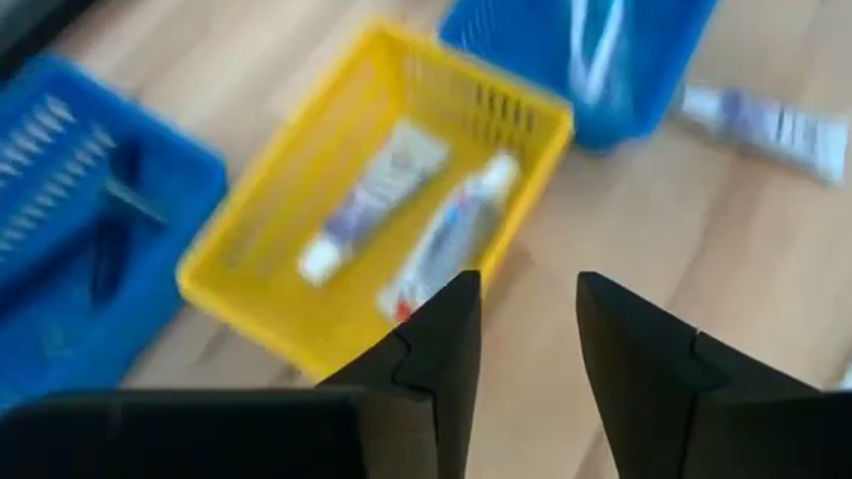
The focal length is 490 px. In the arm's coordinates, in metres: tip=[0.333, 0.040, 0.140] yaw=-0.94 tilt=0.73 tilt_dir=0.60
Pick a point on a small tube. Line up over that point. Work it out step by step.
Small tube: at (407, 163)
Where the gripper would land: (498, 359)
Error right in the picture: about -0.049 m
Error up in the picture: about 0.100 m
Picture right, in the arm's axes = (cos(yaw), sin(yaw)) = (cos(-0.94), sin(-0.94)) = (0.590, -0.808)
Picture up, in the arm's axes = (-sin(yaw), cos(yaw)) = (0.808, 0.590)
Move = error right * picture right + error up * picture up = -0.049 * (0.590, -0.808) + 0.100 * (0.808, 0.590) = (0.052, 0.099) m
Target = tip + move = (0.333, 0.040) + (0.052, 0.099) = (0.385, 0.139) m
Distance to move = sqrt(0.052^2 + 0.099^2) = 0.112 m
Lined up already (within 0.02 m)? 0.112 >= 0.02, so no
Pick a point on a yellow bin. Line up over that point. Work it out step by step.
Yellow bin: at (400, 79)
Where the gripper would land: (498, 359)
Error right in the picture: about -0.053 m
Error up in the picture: about 0.135 m
Picture right, in the arm's axes = (cos(yaw), sin(yaw)) = (cos(-0.94), sin(-0.94)) = (0.590, -0.808)
Picture up, in the arm's axes = (-sin(yaw), cos(yaw)) = (0.808, 0.590)
Move = error right * picture right + error up * picture up = -0.053 * (0.590, -0.808) + 0.135 * (0.808, 0.590) = (0.078, 0.122) m
Target = tip + move = (0.333, 0.040) + (0.078, 0.122) = (0.411, 0.162) m
Distance to move = sqrt(0.078^2 + 0.122^2) = 0.145 m
Lined up already (within 0.02 m)? 0.145 >= 0.02, so no
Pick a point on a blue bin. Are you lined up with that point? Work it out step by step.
Blue bin: at (507, 21)
Where the gripper would land: (498, 359)
Error right in the picture: about 0.005 m
Error up in the picture: about 0.192 m
Picture right, in the arm's axes = (cos(yaw), sin(yaw)) = (cos(-0.94), sin(-0.94)) = (0.590, -0.808)
Picture up, in the arm's axes = (-sin(yaw), cos(yaw)) = (0.808, 0.590)
Move = error right * picture right + error up * picture up = 0.005 * (0.590, -0.808) + 0.192 * (0.808, 0.590) = (0.158, 0.109) m
Target = tip + move = (0.333, 0.040) + (0.158, 0.109) = (0.491, 0.149) m
Distance to move = sqrt(0.158^2 + 0.109^2) = 0.192 m
Lined up (within 0.02 m)? 0.192 >= 0.02, so no
